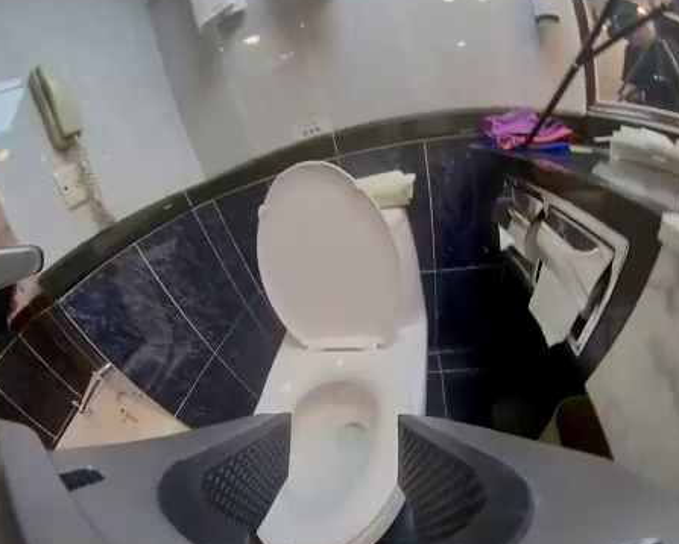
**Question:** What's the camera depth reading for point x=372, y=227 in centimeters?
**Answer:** 47

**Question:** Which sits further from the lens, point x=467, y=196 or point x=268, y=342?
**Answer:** point x=268, y=342

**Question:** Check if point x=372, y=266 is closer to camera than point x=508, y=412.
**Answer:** Yes.

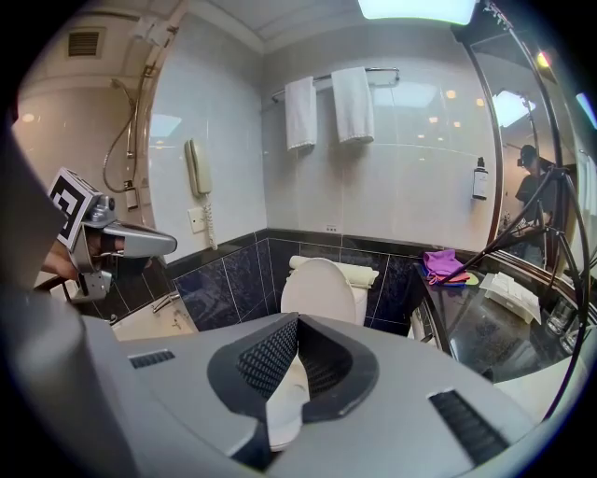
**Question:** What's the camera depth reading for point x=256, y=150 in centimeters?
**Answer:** 68

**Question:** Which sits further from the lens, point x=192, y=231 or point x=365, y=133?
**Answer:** point x=192, y=231

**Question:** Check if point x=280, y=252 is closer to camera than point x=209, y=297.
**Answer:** No.

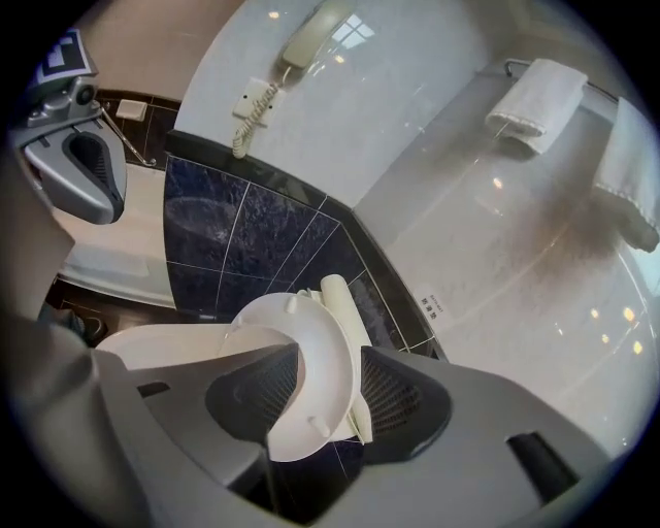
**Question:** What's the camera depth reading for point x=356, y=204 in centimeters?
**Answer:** 53

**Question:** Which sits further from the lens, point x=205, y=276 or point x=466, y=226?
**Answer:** point x=205, y=276

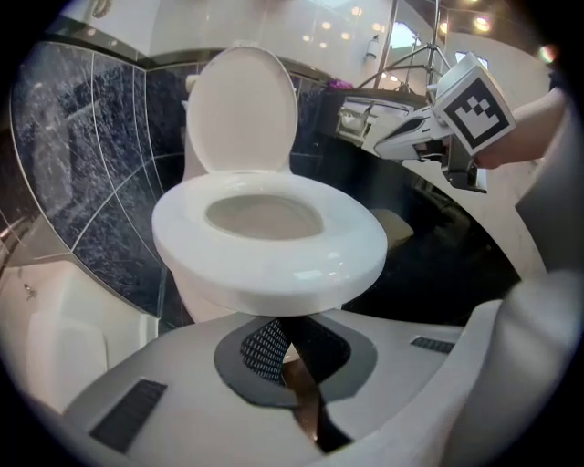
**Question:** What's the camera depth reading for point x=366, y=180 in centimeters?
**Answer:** 74

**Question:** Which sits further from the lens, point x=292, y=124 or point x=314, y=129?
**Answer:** point x=314, y=129

